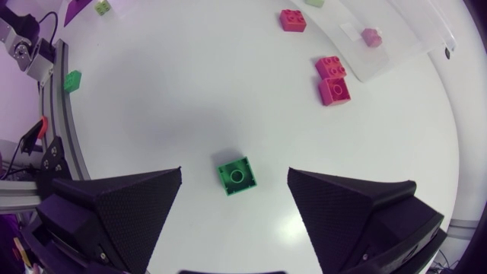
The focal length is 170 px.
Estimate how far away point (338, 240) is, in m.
0.050
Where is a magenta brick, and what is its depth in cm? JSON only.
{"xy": [291, 18], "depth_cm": 20.8}
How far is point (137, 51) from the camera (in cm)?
21.8
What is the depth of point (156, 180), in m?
0.073
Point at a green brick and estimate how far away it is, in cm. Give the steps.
Position in the image: (237, 179)
Opposite edges: (222, 181), (251, 171)
Size in the image = √((251 − 222)² + (181 − 171)²) = 31 px
Real size ≈ 3.2 cm
Distance = focal length × real size ÷ size in the image = 170 × 3.2 ÷ 31 = 17.5 cm
